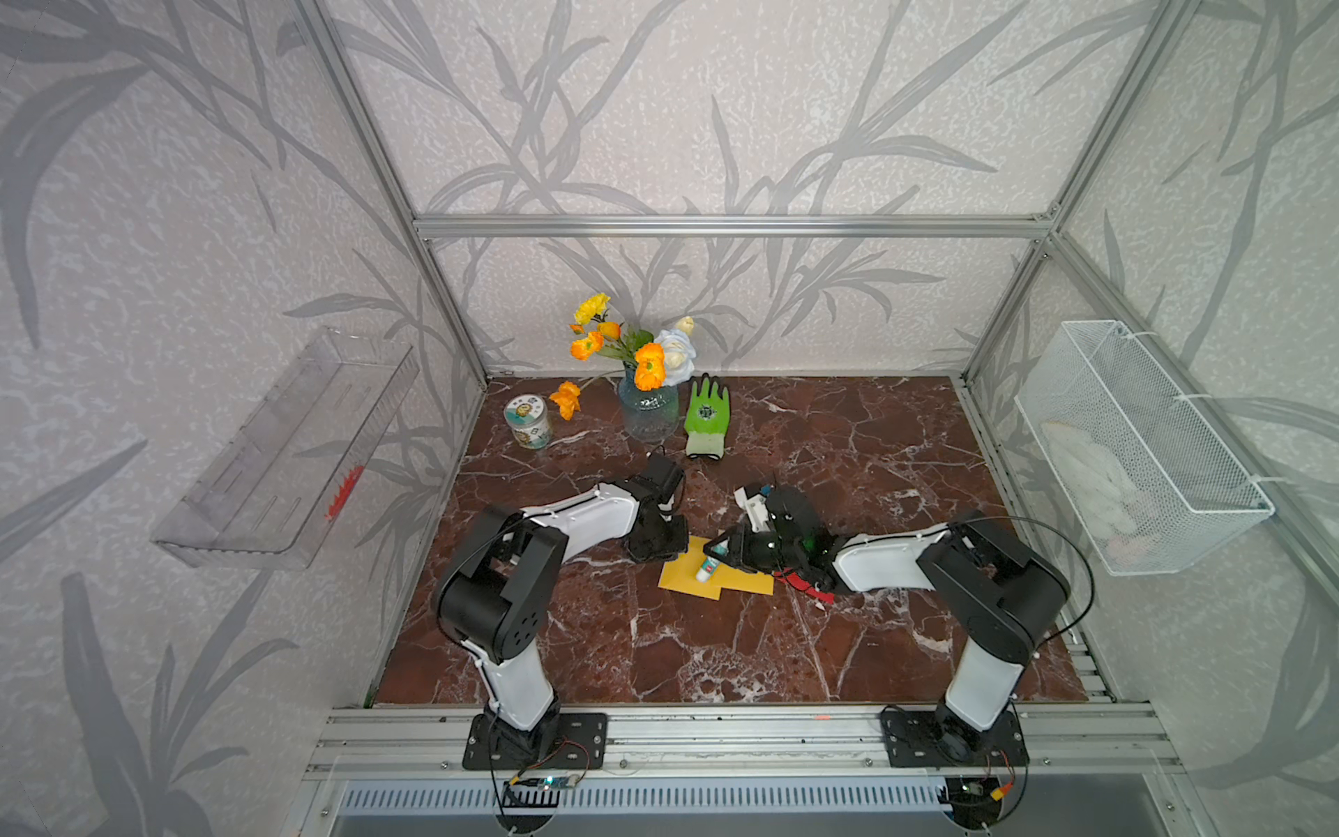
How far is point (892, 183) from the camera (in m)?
0.927
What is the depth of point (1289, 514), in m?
0.575
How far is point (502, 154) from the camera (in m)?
0.878
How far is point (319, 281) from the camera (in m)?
0.763
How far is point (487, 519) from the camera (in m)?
0.511
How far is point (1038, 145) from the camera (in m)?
0.874
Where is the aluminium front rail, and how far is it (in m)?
(1079, 741), 0.765 m
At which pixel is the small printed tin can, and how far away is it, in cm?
(529, 421), 105.0 cm
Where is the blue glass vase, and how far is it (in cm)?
(651, 417), 111.2 cm
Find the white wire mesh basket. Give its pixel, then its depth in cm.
(1146, 496), 76.8 cm
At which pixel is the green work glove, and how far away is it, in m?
(706, 421), 1.137 m
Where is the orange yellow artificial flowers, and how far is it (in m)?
(666, 358), 0.798 m
